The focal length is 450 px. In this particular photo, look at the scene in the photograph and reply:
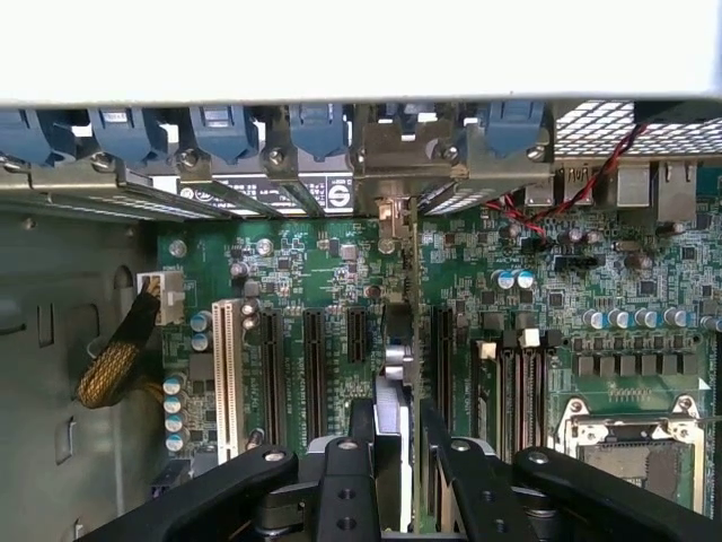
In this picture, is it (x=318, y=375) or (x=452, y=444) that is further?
(x=318, y=375)

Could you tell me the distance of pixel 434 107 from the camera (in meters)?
0.100

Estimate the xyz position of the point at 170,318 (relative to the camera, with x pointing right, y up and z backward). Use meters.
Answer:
(-0.085, -0.019, -0.200)

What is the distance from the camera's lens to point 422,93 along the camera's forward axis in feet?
0.206

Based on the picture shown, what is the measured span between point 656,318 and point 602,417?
5.4 centimetres

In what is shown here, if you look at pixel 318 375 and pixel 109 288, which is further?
pixel 318 375

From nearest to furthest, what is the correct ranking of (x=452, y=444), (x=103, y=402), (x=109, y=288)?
1. (x=452, y=444)
2. (x=103, y=402)
3. (x=109, y=288)

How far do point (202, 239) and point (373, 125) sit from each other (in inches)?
5.43

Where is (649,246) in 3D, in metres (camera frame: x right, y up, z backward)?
(0.141, 0.014, -0.215)

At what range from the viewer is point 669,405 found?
0.720ft

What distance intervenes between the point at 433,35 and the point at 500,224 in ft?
0.537

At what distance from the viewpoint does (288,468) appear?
9.7 centimetres

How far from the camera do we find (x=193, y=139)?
4.02 inches

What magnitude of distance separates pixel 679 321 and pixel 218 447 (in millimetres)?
231

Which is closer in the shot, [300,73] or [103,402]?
[300,73]

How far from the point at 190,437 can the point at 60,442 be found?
2.72 inches

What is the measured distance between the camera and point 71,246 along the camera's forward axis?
0.161 m

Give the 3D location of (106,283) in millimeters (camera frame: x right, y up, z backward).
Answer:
(-106, -3, -184)

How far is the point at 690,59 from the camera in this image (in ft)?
0.205

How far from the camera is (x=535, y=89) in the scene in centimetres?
6.3

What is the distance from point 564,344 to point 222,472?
180 mm

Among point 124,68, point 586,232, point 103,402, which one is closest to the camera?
point 124,68

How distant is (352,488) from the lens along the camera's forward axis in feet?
0.280
